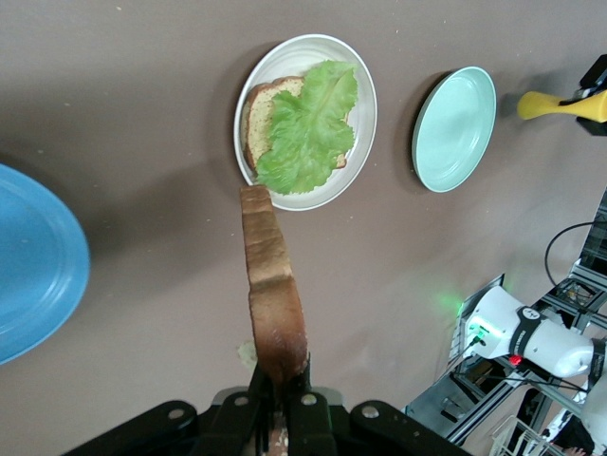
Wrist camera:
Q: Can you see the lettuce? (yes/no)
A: Yes
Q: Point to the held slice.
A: (269, 275)
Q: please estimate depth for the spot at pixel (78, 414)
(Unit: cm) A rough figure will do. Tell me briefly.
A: Roughly 42 cm from the viewpoint.
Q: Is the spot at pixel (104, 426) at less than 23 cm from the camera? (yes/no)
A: No
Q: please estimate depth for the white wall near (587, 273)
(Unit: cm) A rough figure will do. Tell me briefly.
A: The camera can't see the white wall from here.
